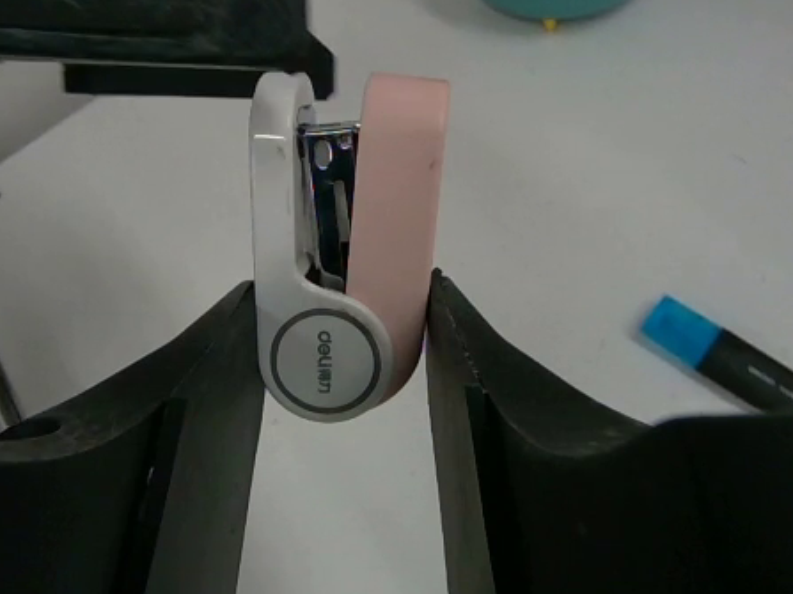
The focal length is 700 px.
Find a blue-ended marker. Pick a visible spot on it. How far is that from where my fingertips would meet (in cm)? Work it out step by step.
Where the fingertips would meet: at (347, 294), depth ~ 14.9 cm
Blue-ended marker: at (717, 353), depth ~ 34.1 cm
Forward = object depth - fingertip depth = 34.1 - 14.9 = 19.2 cm
Right of the fingertips ~ 17.4 cm
Down from the fingertips ~ 5.4 cm
Distance = sqrt(forward**2 + right**2 + down**2) = sqrt(19.2**2 + 17.4**2 + 5.4**2) = 26.5 cm
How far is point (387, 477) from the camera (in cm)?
35.5
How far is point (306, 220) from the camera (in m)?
0.132
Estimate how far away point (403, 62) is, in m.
0.523
